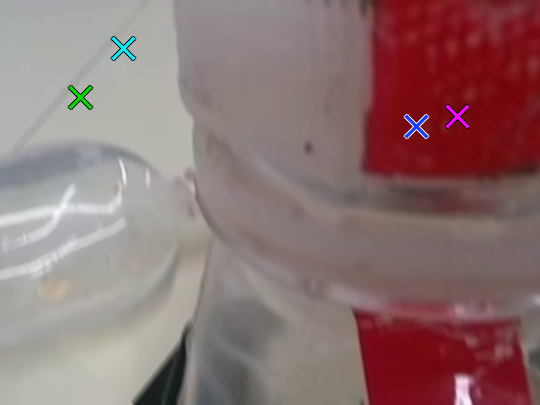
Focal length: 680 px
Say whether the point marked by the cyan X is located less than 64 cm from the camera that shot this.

Yes.

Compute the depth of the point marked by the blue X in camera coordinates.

7.6 cm.

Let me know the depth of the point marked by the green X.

43.8 cm.

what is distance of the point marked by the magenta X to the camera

7.4 cm.

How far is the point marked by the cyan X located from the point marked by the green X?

7.8 cm.

